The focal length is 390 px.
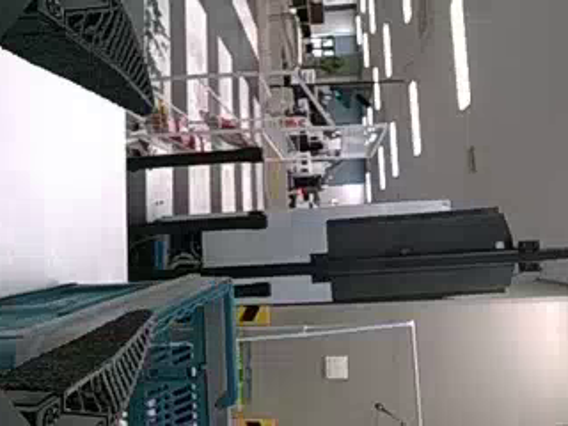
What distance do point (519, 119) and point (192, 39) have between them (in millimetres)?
2925

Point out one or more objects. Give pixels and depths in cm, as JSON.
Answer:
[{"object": "crate", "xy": [224, 347], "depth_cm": 54.1}]

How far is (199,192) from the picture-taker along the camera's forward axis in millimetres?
3580

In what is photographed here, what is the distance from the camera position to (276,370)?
226.2 cm

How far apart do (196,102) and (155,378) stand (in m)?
3.312

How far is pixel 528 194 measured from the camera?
9.419 feet

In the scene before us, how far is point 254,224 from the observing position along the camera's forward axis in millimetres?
1787

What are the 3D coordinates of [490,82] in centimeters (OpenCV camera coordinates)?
(196.4, -124.0, 351.2)

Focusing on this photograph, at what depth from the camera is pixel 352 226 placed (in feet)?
5.191

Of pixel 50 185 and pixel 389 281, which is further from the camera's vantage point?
pixel 389 281

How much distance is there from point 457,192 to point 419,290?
10.269ft

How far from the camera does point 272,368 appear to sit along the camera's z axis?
226.7 centimetres

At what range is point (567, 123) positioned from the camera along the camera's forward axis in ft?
8.031

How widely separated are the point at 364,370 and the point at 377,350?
5.20 inches

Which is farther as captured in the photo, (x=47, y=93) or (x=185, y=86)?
(x=185, y=86)

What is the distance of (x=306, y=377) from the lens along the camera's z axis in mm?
2224

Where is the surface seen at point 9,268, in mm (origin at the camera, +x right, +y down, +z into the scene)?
(-333, 68, 485)

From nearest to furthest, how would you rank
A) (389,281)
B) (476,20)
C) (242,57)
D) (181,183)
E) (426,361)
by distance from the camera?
(389,281)
(426,361)
(181,183)
(476,20)
(242,57)
